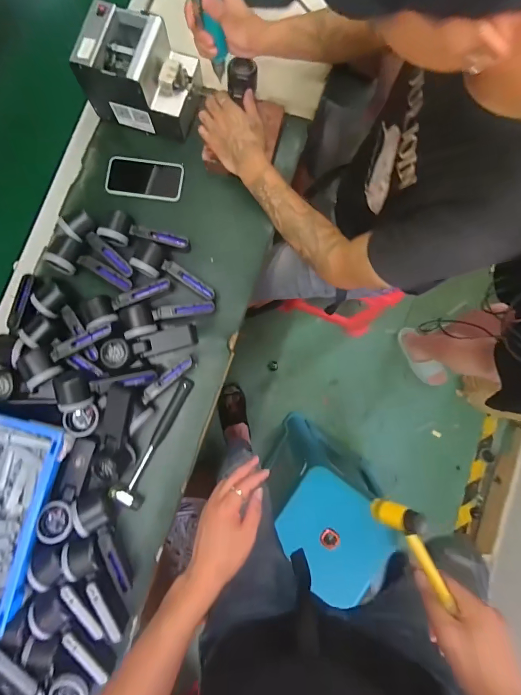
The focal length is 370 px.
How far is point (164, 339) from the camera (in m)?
0.66
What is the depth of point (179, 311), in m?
0.66
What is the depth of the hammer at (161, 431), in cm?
65.3
